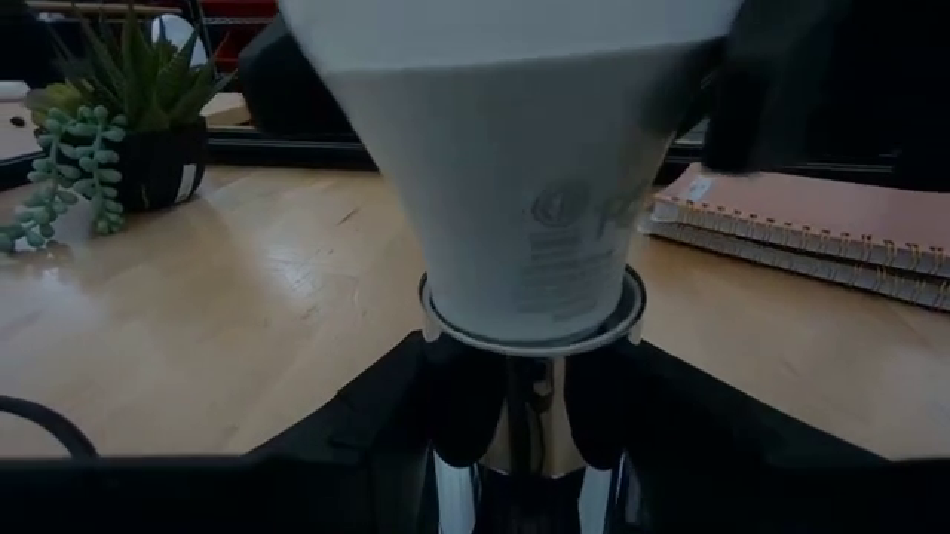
Hey, can you tell me if the dark pot at x=164, y=156 is wider than 10 cm? Write 1 for yes and 0 for no. -> 0
Versus the pink spiral-bound notebook, is the dark pot at x=164, y=156 further right or further left in the image? -> Left.
